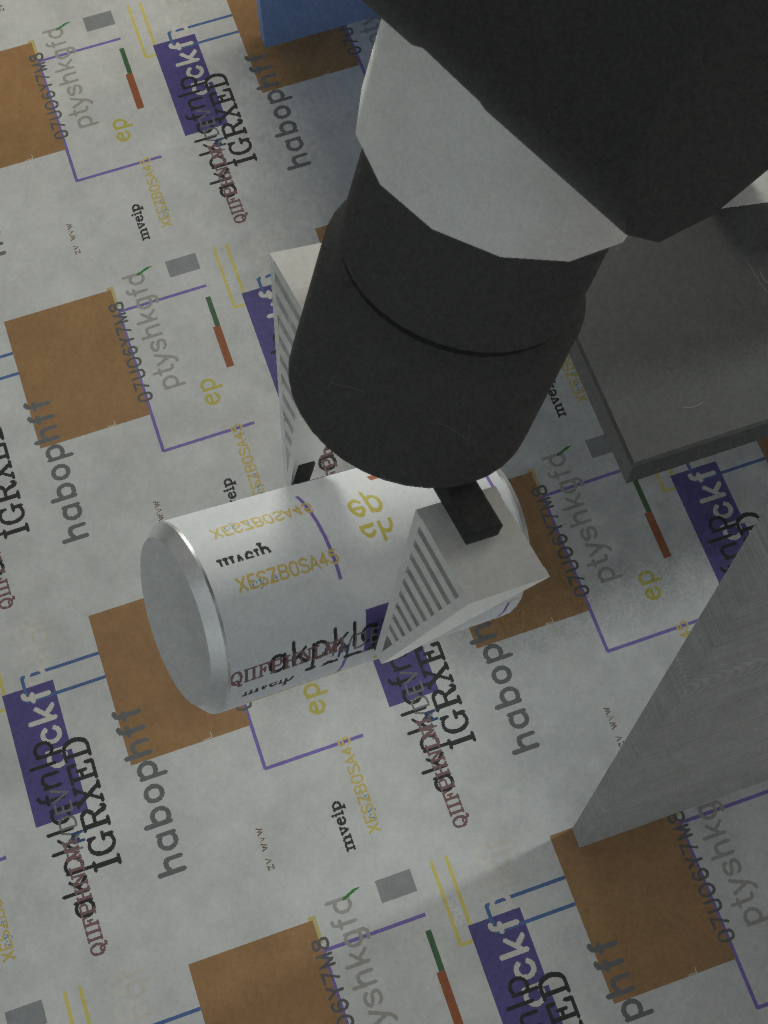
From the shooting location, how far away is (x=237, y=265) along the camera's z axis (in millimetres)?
1754

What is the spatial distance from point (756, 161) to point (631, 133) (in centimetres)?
6.8

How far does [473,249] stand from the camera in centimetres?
34.6

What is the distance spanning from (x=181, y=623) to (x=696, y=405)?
550 millimetres

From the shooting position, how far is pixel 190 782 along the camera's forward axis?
60.08 inches

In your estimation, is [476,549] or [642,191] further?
[476,549]

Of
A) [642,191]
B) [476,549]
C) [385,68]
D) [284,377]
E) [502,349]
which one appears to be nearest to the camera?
[642,191]

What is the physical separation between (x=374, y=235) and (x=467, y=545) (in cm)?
10.0

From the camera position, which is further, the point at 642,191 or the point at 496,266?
the point at 496,266

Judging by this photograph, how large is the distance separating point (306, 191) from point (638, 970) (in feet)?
3.13

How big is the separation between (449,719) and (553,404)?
0.38 m

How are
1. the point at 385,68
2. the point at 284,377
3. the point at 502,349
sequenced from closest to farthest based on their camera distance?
the point at 385,68, the point at 502,349, the point at 284,377

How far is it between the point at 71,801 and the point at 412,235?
4.145ft

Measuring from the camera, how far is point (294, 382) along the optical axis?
422mm

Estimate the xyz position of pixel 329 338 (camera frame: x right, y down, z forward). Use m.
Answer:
(-0.014, -0.045, 0.393)

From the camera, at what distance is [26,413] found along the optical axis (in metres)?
1.68

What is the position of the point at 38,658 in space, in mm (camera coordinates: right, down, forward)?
(-363, 154, 1577)

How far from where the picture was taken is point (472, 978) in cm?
145.2

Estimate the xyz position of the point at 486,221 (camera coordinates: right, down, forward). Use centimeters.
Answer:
(2.3, -6.5, 33.4)

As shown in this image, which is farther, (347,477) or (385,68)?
(347,477)

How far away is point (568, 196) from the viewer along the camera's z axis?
32.8 cm

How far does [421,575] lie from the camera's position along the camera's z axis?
44.1 centimetres

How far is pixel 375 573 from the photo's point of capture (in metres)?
0.49
